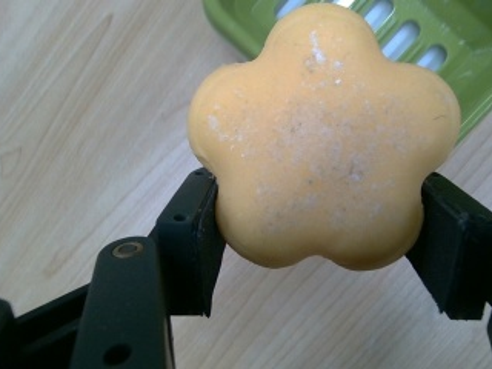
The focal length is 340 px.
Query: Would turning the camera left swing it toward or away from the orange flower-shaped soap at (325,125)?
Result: Away from.
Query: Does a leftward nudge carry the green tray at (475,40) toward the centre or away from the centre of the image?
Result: Toward the centre.
